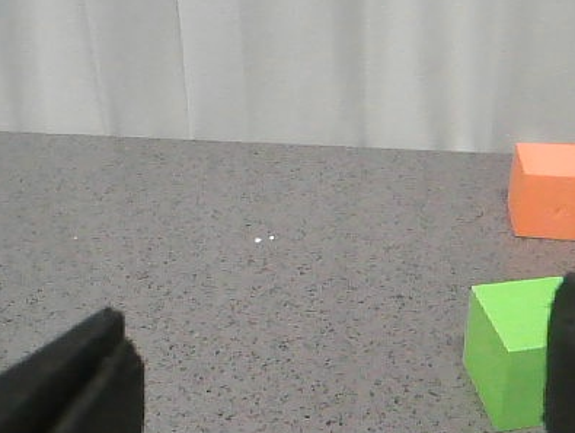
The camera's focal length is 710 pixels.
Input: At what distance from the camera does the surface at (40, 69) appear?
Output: about 758 millimeters
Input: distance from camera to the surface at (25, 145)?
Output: about 769 millimeters
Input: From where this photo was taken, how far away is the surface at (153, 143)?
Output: about 764 millimeters
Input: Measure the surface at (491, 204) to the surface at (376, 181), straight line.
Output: about 112 millimeters
